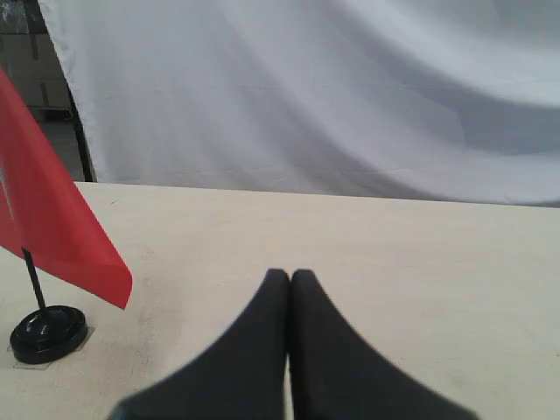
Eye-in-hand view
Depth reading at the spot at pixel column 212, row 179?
0.941 metres
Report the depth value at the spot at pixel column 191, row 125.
0.898 metres
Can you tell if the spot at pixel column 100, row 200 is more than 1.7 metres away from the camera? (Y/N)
N
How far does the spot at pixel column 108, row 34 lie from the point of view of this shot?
0.848 metres
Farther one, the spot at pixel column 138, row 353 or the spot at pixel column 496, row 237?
the spot at pixel column 496, row 237
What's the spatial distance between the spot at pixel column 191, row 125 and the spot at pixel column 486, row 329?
0.663 metres
